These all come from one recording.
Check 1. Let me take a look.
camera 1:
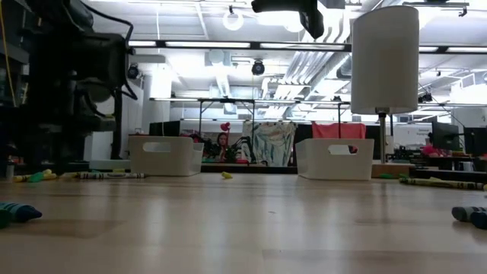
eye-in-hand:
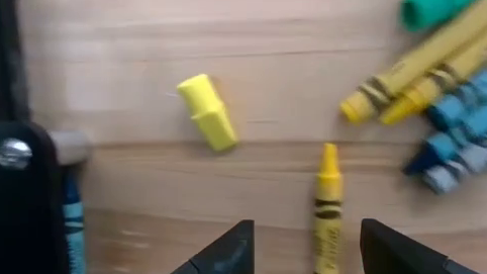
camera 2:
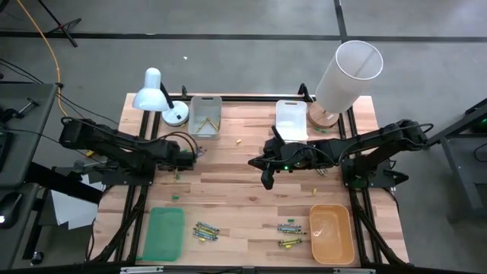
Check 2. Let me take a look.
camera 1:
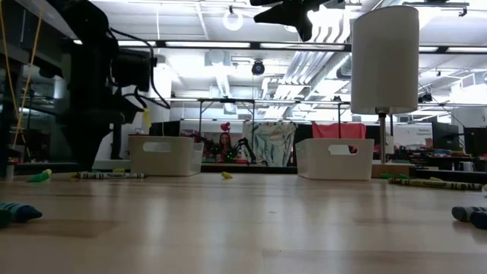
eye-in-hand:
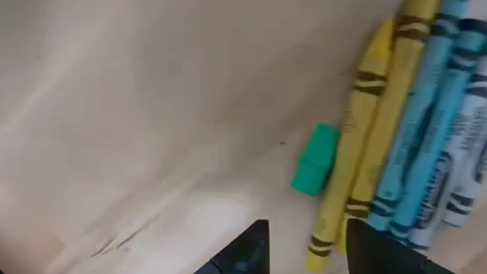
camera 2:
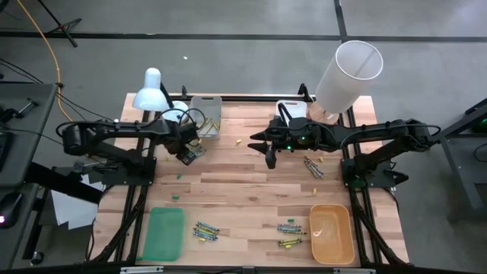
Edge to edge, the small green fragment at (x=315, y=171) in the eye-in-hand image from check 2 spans 1.1 centimetres.
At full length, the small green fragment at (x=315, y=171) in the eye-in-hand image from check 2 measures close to 2.5 centimetres.
